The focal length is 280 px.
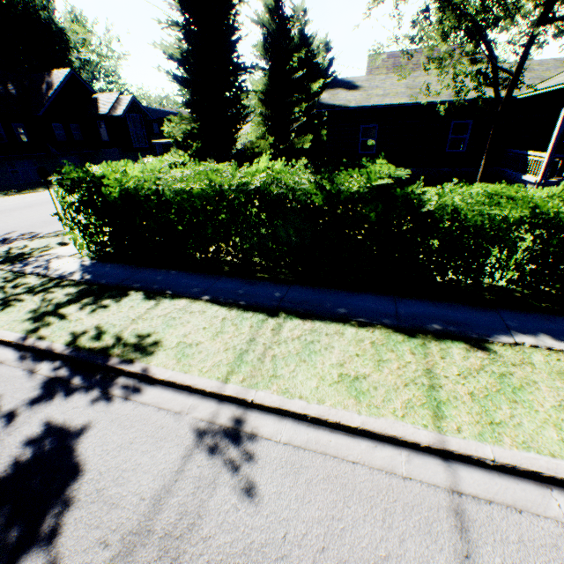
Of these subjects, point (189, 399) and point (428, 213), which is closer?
point (189, 399)

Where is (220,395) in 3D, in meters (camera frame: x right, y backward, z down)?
(-0.82, -3.79, 1.52)

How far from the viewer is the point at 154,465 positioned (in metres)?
3.06

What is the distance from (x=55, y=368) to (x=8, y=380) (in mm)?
596

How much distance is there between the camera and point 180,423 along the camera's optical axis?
3510 mm

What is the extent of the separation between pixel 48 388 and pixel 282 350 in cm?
345

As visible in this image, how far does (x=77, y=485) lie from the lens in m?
2.91

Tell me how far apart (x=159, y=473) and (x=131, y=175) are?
686 centimetres

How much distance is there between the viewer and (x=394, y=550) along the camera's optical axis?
2.37m

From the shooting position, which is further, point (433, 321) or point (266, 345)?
point (433, 321)

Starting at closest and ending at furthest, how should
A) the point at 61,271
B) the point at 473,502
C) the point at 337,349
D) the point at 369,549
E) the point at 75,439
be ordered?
the point at 369,549, the point at 473,502, the point at 75,439, the point at 337,349, the point at 61,271

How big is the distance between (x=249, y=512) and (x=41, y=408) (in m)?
3.16

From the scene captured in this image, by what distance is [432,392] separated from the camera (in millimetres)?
3652

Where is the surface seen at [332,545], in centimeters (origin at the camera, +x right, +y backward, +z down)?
(43, -241, 226)

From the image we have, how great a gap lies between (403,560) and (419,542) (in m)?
0.22

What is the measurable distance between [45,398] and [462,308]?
694 centimetres

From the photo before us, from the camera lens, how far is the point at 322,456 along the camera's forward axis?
310 cm

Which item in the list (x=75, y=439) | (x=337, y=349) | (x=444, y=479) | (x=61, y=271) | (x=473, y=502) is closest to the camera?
(x=473, y=502)

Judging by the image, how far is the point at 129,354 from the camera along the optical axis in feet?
14.8

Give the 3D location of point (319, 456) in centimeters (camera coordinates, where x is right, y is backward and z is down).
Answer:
(41, -309, 192)

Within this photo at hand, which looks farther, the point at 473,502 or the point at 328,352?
the point at 328,352

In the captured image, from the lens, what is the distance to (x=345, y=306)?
556 cm

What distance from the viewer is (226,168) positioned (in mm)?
7277
